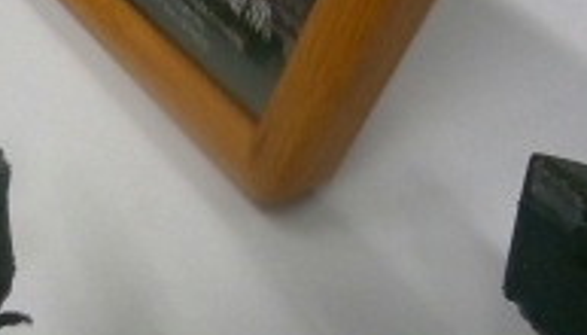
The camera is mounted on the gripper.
How far is the spot at x=506, y=187 from where the picture was taken (cm)? Leave out the unit.
=> 17.0
Camera-to-spot at x=22, y=83 range (cm)? Leave out the unit.
=> 17.6
I need to know which is nearer the camera, the spot at x=53, y=260 or the spot at x=53, y=13.
=> spot at x=53, y=260
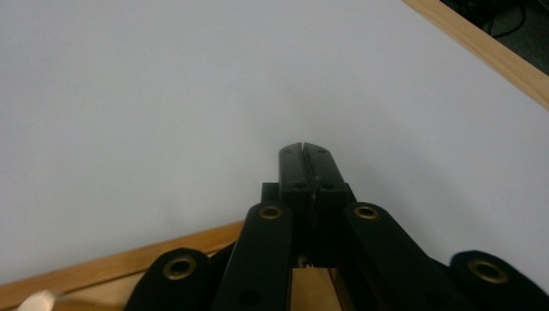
How far is the spot at x=416, y=100 from where the picture was taken (cm)? Leave out the unit.
=> 17.4
Camera-to-spot at x=144, y=211 range (cm)? Leave out the unit.
=> 13.6
I need to know which is nearer the camera, the spot at x=525, y=83 or the spot at x=269, y=172.
=> spot at x=269, y=172
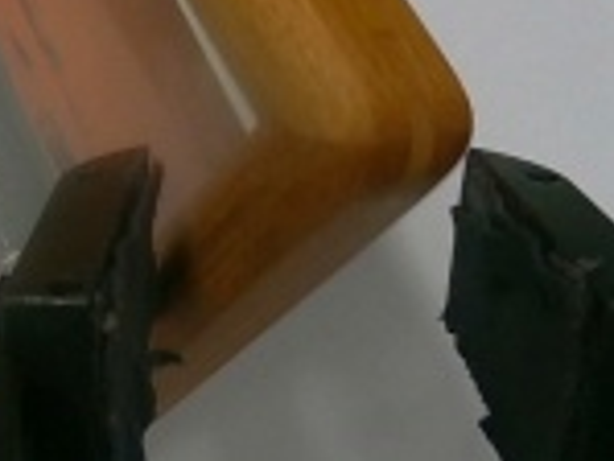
How far is the spot at x=475, y=14 from where the picture was taken (cm)? Leave out the unit.
=> 25.6
Camera-to-spot at x=175, y=335 range (cm)? Leave out the unit.
=> 10.6
I need to know which is nearer the camera, the spot at x=117, y=409 or the spot at x=43, y=22.
=> spot at x=117, y=409
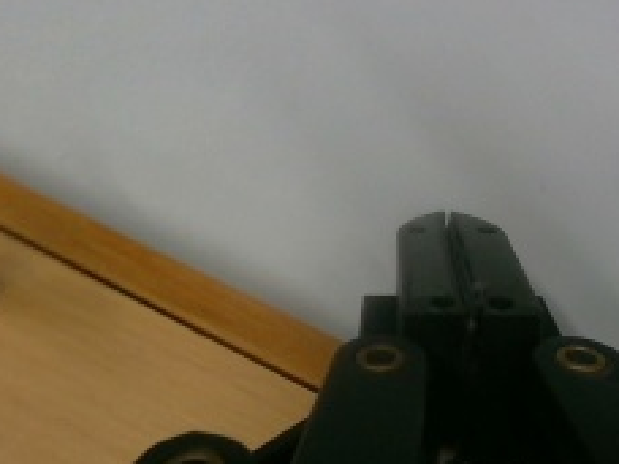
How far is the spot at x=490, y=454 from where the picture was taken (cm)? Leave out the unit.
=> 7.5
Camera-to-spot at x=376, y=340 range (cm)? Leave out the unit.
=> 7.6
I need to know which is nearer the camera, the spot at x=237, y=9 or the spot at x=443, y=454.
=> spot at x=443, y=454
